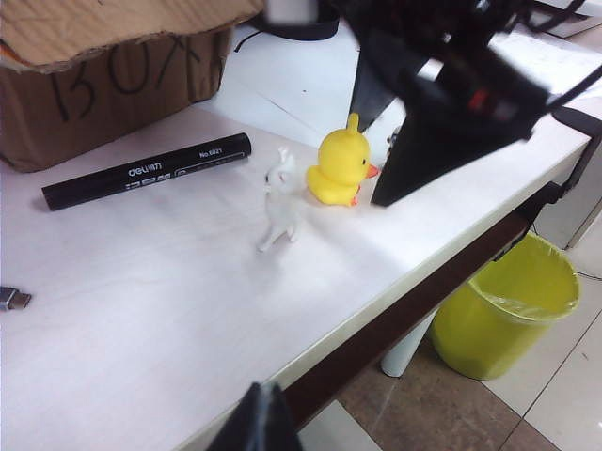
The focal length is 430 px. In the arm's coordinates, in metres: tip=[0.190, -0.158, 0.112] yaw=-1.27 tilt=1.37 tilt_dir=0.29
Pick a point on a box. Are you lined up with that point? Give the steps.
Box: at (95, 69)
Going straight down, the gripper lands: below the picture
Gap right in the picture: about -0.134 m
Gap up in the picture: about 0.231 m
Picture right, in the arm's axes = (cos(yaw), sin(yaw)) = (cos(-1.27), sin(-1.27)) = (0.296, -0.955)
Picture up, in the arm's axes = (-sin(yaw), cos(yaw)) = (0.955, 0.296)
Move = gap right * picture right + gap up * picture up = -0.134 * (0.296, -0.955) + 0.231 * (0.955, 0.296) = (0.181, 0.196) m
New position = tip + move = (0.190, -0.158) + (0.181, 0.196) = (0.371, 0.038) m
Length of the move = sqrt(0.181^2 + 0.196^2) = 0.267 m
Lined up (within 0.02 m)? 0.267 >= 0.02, so no
